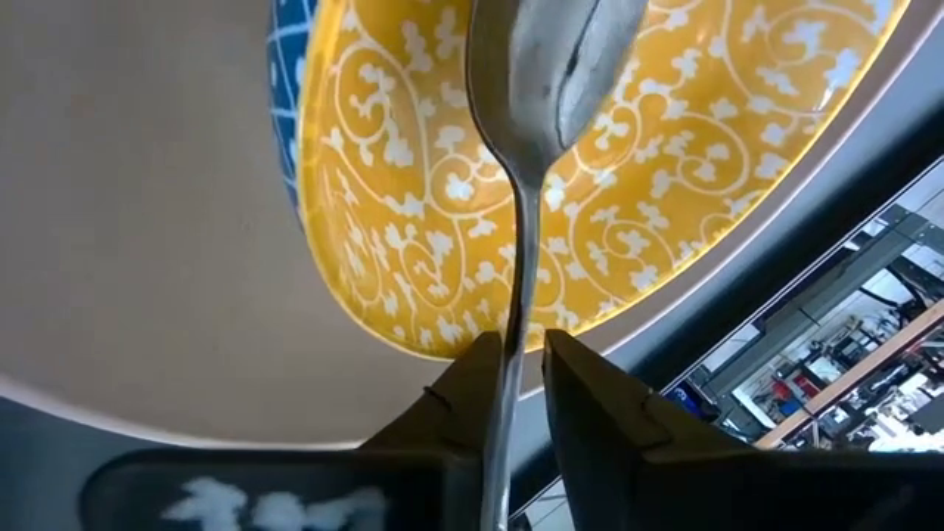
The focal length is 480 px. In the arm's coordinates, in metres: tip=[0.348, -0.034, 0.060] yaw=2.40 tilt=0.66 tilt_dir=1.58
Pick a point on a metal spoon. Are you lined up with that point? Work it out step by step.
Metal spoon: at (549, 67)
Spot straight below the gripper: (491, 307)
Gap right in the picture ≈ 0.013 m
Gap up in the picture ≈ 0.055 m
Picture right, in the arm's axes = (cos(yaw), sin(yaw)) = (cos(2.40), sin(2.40)) = (-0.737, 0.675)
Picture up, in the arm's axes = (-sin(yaw), cos(yaw)) = (-0.675, -0.737)
Move = gap right × picture right + gap up × picture up = 0.013 × (-0.737, 0.675) + 0.055 × (-0.675, -0.737) = (-0.047, -0.032) m
Goal = tip + move = (0.348, -0.034) + (-0.047, -0.032) = (0.301, -0.066) m
Distance to move = √((-0.047)² + (-0.032)²) = 0.057 m
Lined up (within 0.02 m)? 0.057 ≥ 0.02, so no
